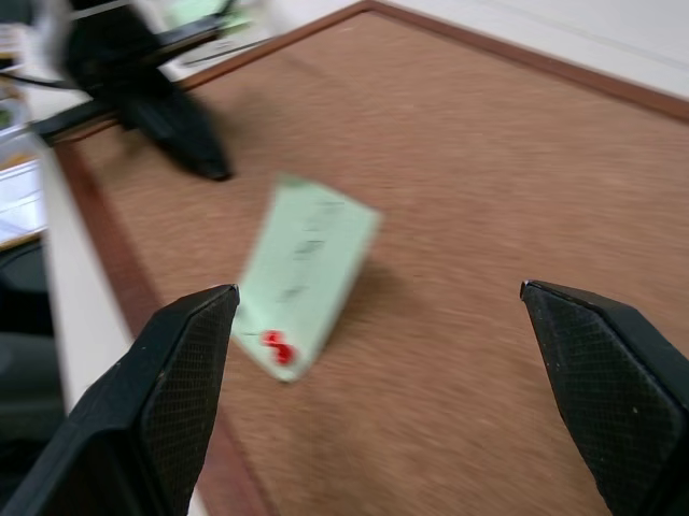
Q: How far would I have to move to get from the surface at x=167, y=128 to the surface at x=193, y=209 in a straight line? [cm]
A: 5.0
Q: How far would I have to move to get from the surface at x=282, y=36 to the surface at x=507, y=246 in a straight line? [cm]
A: 28.0
Q: How far would I have to move to get from the surface at x=522, y=19 to the surface at x=443, y=421 in a straight line? [cm]
A: 32.4
